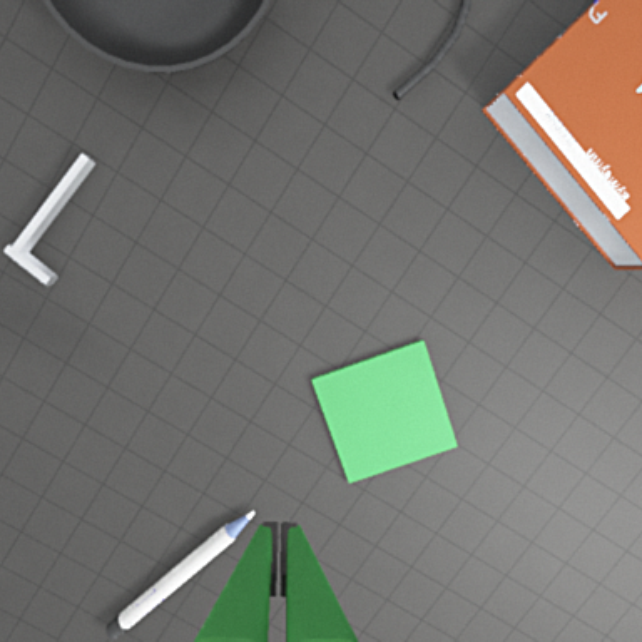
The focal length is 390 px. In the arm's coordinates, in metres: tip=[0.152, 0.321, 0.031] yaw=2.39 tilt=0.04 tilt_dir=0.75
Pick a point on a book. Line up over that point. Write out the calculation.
Book: at (624, 124)
Spot straight below the gripper: (282, 436)
Error right in the image ≈ 0.183 m
Error up in the image ≈ 0.193 m
Image right, in the arm's axes = (cos(yaw), sin(yaw)) = (cos(2.39), sin(2.39)) = (-0.731, 0.683)
Image up, in the arm's axes = (-sin(yaw), cos(yaw)) = (-0.683, -0.731)
Move = error right × image right + error up × image up = 0.183 × (-0.731, 0.683) + 0.193 × (-0.683, -0.731) = (-0.266, -0.016) m
New position = tip + move = (0.152, 0.321) + (-0.266, -0.016) = (-0.114, 0.305) m
Length of the move = √((-0.266)² + (-0.016)²) = 0.266 m
Lined up before the move (within 0.02 m)? 0.266 ≥ 0.02, so no
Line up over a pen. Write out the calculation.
Pen: at (176, 577)
Spot straight below the gripper: (282, 436)
Error right in the image ≈ -0.069 m
Error up in the image ≈ -0.096 m
Image right, in the arm's axes = (cos(yaw), sin(yaw)) = (cos(2.39), sin(2.39)) = (-0.731, 0.683)
Image up, in the arm's axes = (-sin(yaw), cos(yaw)) = (-0.683, -0.731)
Move = error right × image right + error up × image up = -0.069 × (-0.731, 0.683) + (-0.096) × (-0.683, -0.731) = (0.116, 0.023) m
New position = tip + move = (0.152, 0.321) + (0.116, 0.023) = (0.268, 0.344) m
Length of the move = √(0.116² + 0.023²) = 0.118 m
Lined up before the move (within 0.02 m)? 0.118 ≥ 0.02, so no
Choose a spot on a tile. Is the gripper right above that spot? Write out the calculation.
Tile: at (385, 412)
Spot straight below the gripper: (282, 436)
Error right in the image ≈ 0.068 m
Error up in the image ≈ 0.020 m
Image right, in the arm's axes = (cos(yaw), sin(yaw)) = (cos(2.39), sin(2.39)) = (-0.731, 0.683)
Image up, in the arm's axes = (-sin(yaw), cos(yaw)) = (-0.683, -0.731)
Move = error right × image right + error up × image up = 0.068 × (-0.731, 0.683) + 0.020 × (-0.683, -0.731) = (-0.063, 0.032) m
New position = tip + move = (0.152, 0.321) + (-0.063, 0.032) = (0.089, 0.353) m
Length of the move = √((-0.063)² + 0.032²) = 0.071 m
Lined up (within 0.02 m)? 0.071 ≥ 0.02, so no
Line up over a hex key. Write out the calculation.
Hex key: at (45, 219)
Spot straight below the gripper: (282, 436)
Error right in the image ≈ -0.144 m
Error up in the image ≈ 0.136 m
Image right, in the arm's axes = (cos(yaw), sin(yaw)) = (cos(2.39), sin(2.39)) = (-0.731, 0.683)
Image up, in the arm's axes = (-sin(yaw), cos(yaw)) = (-0.683, -0.731)
Move = error right × image right + error up × image up = -0.144 × (-0.731, 0.683) + 0.136 × (-0.683, -0.731) = (0.012, -0.198) m
New position = tip + move = (0.152, 0.321) + (0.012, -0.198) = (0.164, 0.123) m
Length of the move = √(0.012² + (-0.198)²) = 0.198 m
Lined up before the move (within 0.02 m)? 0.198 ≥ 0.02, so no
